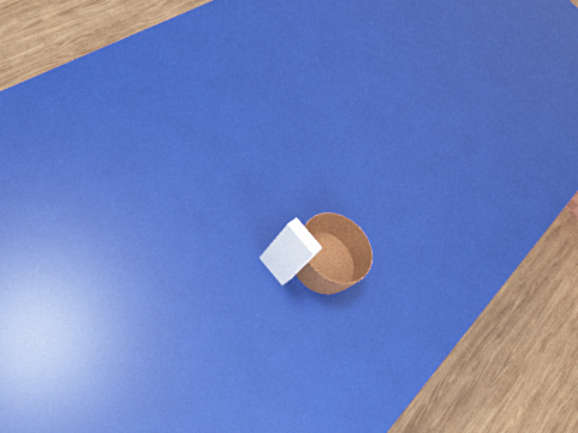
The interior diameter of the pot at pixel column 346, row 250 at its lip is 131 mm.
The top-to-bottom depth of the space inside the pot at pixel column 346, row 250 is 55 mm.
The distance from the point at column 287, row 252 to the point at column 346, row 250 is 173 mm.
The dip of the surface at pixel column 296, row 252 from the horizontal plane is 90°.
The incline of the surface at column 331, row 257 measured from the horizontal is 0°.
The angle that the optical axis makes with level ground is 52°.
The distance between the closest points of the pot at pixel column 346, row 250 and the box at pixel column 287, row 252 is 8 mm.
